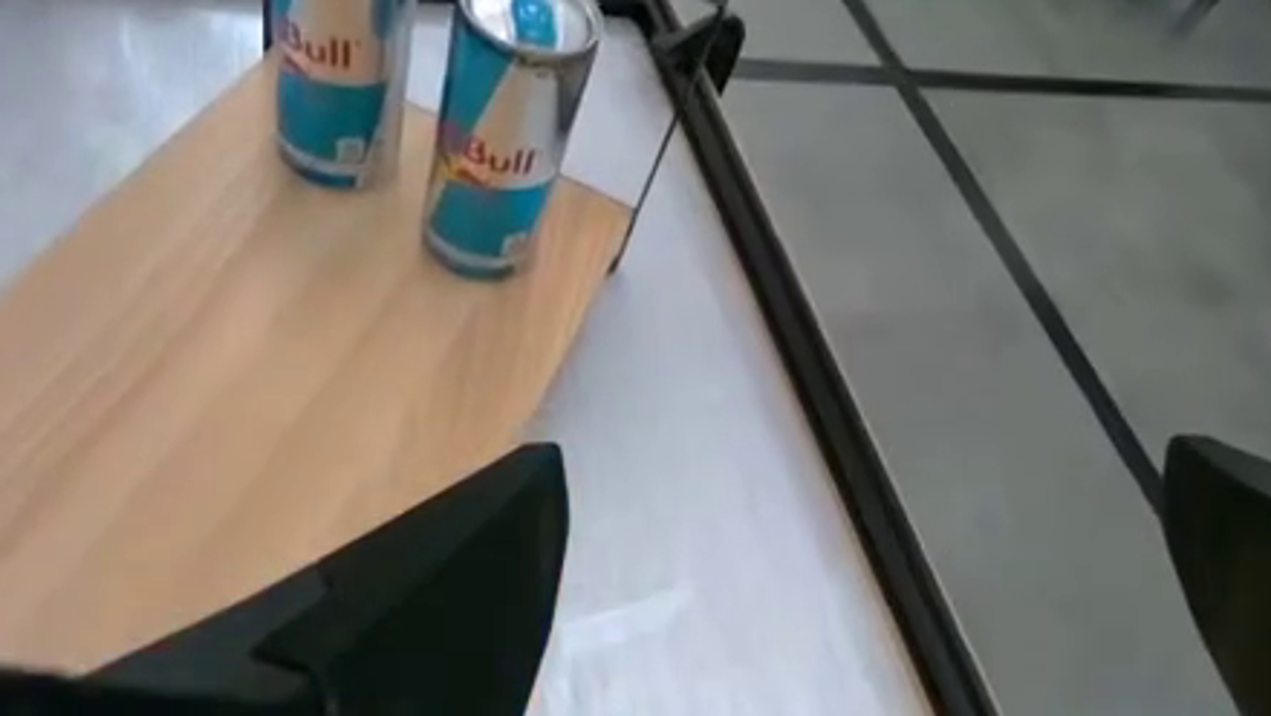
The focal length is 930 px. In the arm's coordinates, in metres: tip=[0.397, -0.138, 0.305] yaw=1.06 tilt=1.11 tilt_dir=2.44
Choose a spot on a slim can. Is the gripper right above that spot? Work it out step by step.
Slim can: pixel (524, 18)
Where the gripper would land: below the image
Gap right in the image ≈ -0.063 m
Gap up in the image ≈ 0.253 m
Image right, in the arm's axes = (cos(yaw), sin(yaw)) = (cos(1.06), sin(1.06)) = (0.489, 0.872)
Image up, in the arm's axes = (-sin(yaw), cos(yaw)) = (-0.872, 0.489)
Move = gap right × image right + gap up × image up = -0.063 × (0.489, 0.872) + 0.253 × (-0.872, 0.489) = (-0.251, 0.069) m
Goal = tip + move = (0.397, -0.138) + (-0.251, 0.069) = (0.146, -0.069) m
Distance to move = √((-0.251)² + 0.069²) = 0.260 m
Lined up (within 0.02 m)? 0.260 ≥ 0.02, so no
